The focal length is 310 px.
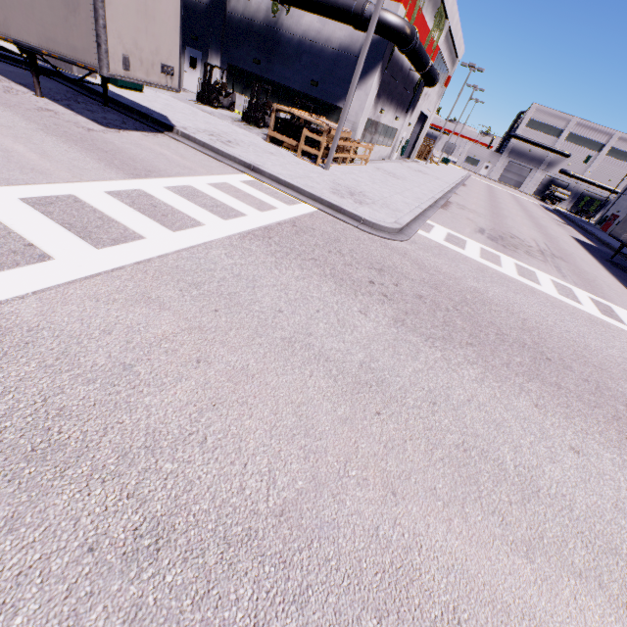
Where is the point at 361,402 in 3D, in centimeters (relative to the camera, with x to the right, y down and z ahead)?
(60, 109, 385)

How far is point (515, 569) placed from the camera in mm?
2807

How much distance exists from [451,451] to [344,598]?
2.03 metres

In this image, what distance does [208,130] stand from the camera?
12922 mm

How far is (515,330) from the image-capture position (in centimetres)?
709

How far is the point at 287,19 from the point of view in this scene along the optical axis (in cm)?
1862

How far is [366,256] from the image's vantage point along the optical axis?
789 cm

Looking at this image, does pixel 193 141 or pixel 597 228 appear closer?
pixel 193 141

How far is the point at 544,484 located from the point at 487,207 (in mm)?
26202

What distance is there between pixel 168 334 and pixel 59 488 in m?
1.80

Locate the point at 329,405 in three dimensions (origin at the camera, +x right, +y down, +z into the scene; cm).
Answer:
(19, 107, 365)

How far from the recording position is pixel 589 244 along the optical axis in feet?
87.5

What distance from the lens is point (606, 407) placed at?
222 inches

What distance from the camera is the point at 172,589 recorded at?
2.02m

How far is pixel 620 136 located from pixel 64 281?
297 feet

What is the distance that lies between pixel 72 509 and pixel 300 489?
5.52 ft

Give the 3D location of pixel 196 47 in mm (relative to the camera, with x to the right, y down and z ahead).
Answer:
(-8122, -18454, 21750)

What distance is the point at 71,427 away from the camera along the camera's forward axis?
2.59m

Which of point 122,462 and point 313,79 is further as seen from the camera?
point 313,79

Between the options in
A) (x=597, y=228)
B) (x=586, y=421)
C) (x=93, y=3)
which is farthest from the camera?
(x=597, y=228)

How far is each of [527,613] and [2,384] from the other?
478cm

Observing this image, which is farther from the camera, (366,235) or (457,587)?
(366,235)

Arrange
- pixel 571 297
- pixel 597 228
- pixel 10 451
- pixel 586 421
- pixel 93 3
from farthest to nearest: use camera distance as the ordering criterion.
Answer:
pixel 597 228 > pixel 571 297 > pixel 93 3 > pixel 586 421 > pixel 10 451
